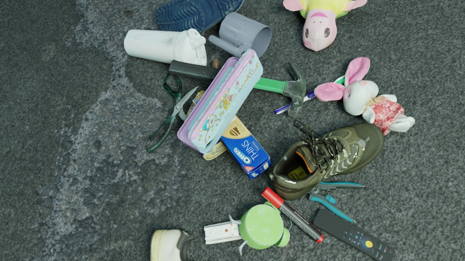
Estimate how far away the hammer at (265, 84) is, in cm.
77.0
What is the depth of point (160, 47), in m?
0.81
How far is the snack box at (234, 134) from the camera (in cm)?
69.1
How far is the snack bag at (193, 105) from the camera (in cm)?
81.5
